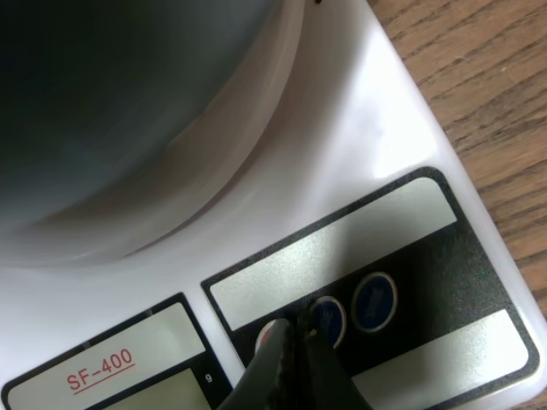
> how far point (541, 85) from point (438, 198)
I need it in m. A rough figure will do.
0.05m
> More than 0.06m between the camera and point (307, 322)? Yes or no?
yes
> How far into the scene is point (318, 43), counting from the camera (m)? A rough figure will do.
0.10m
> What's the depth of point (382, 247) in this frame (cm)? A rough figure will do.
9cm
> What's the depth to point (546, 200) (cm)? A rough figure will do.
10cm
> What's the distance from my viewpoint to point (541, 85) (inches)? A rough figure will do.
4in
